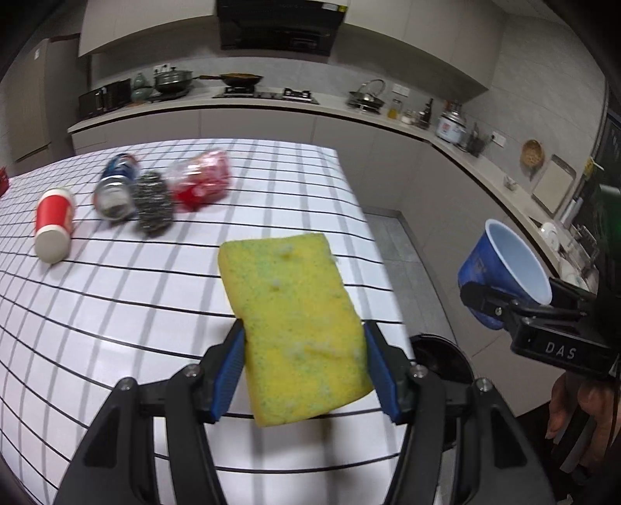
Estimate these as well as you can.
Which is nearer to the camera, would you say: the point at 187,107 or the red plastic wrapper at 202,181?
The red plastic wrapper at 202,181
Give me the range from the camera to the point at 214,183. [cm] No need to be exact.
26 cm
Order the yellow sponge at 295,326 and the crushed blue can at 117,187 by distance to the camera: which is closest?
The yellow sponge
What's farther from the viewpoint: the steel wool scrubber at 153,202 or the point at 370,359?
The steel wool scrubber at 153,202
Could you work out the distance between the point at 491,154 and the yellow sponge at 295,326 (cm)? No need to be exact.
217 cm
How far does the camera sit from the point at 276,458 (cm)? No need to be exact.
11 cm
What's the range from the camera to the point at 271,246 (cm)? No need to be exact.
13 cm
